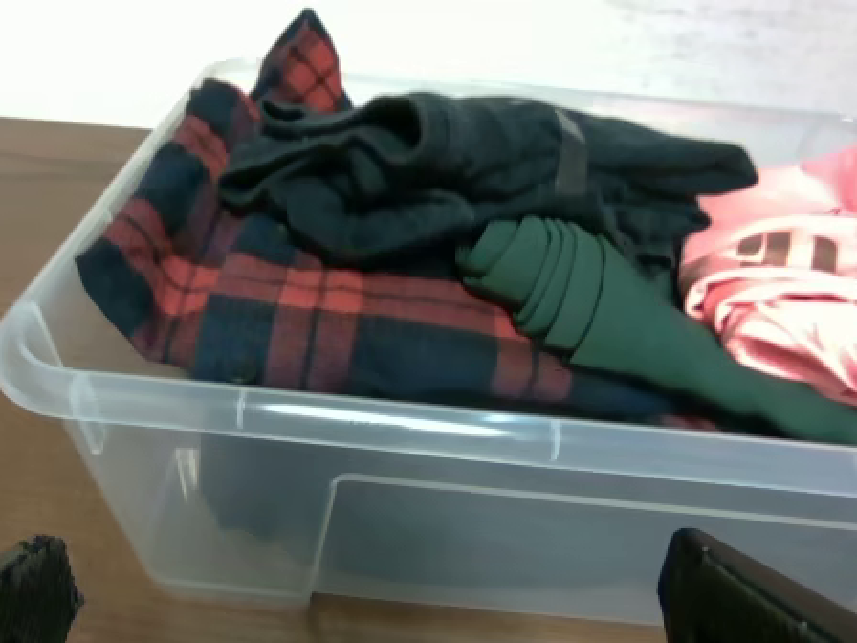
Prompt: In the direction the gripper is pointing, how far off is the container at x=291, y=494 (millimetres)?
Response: Around 86 mm.

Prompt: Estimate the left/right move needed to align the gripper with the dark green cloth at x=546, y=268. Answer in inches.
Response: Right by 2.7 in.

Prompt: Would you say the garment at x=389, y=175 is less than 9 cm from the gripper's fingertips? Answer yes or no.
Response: No.

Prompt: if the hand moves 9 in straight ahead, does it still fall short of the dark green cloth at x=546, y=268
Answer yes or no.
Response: No.

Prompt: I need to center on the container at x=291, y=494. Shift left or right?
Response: Left.

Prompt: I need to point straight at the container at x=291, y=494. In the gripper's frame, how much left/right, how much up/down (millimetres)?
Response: Left by 19 mm; down by 57 mm.

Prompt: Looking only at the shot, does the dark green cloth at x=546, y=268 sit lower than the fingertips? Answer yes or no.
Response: No.

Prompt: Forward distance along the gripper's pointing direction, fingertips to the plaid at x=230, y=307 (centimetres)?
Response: Around 12.7 cm.

